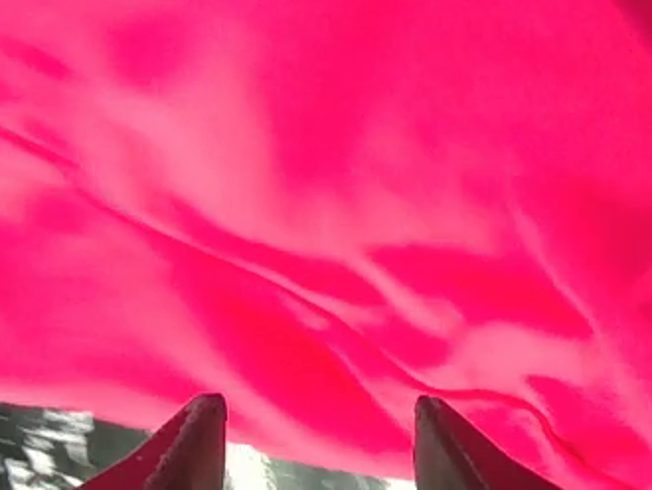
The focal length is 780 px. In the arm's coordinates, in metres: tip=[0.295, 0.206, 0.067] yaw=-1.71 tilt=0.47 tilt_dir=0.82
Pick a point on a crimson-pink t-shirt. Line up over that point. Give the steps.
Crimson-pink t-shirt: at (277, 125)
Where the gripper would land: (399, 276)
Error right in the picture ≈ -0.028 m
Error up in the picture ≈ 0.036 m
Picture right, in the arm's axes = (cos(yaw), sin(yaw)) = (cos(-1.71), sin(-1.71)) = (-0.139, -0.990)
Picture up, in the arm's axes = (-sin(yaw), cos(yaw)) = (0.990, -0.139)
Move = error right * picture right + error up * picture up = -0.028 * (-0.139, -0.990) + 0.036 * (0.990, -0.139) = (0.040, 0.023) m
New position = tip + move = (0.295, 0.206) + (0.040, 0.023) = (0.335, 0.229) m
Distance to move = sqrt(0.040^2 + 0.023^2) = 0.046 m
Lined up already (within 0.02 m)? 0.046 >= 0.02, so no
